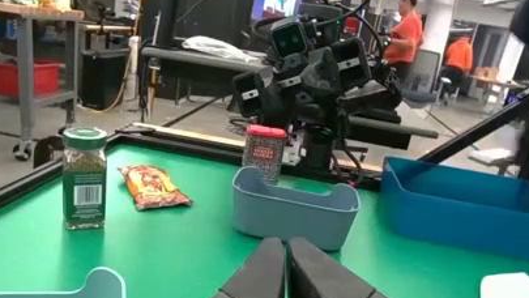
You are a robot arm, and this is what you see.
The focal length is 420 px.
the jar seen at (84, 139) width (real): 0.04 m
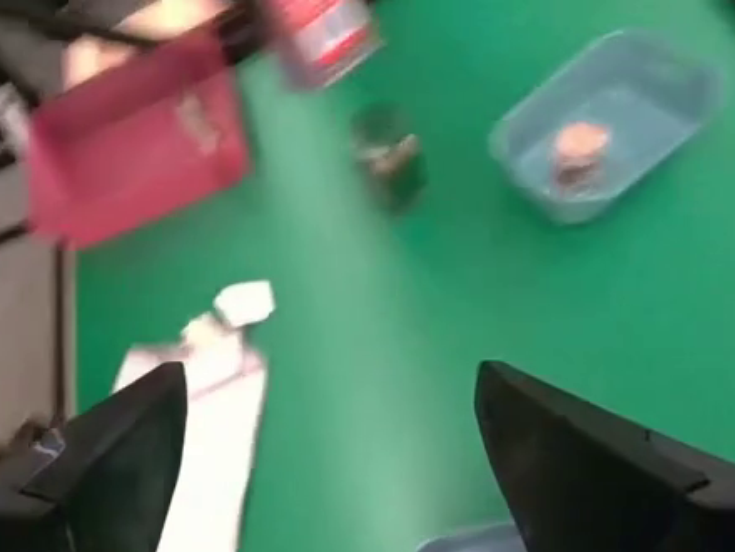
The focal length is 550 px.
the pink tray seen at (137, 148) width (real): 0.26 m
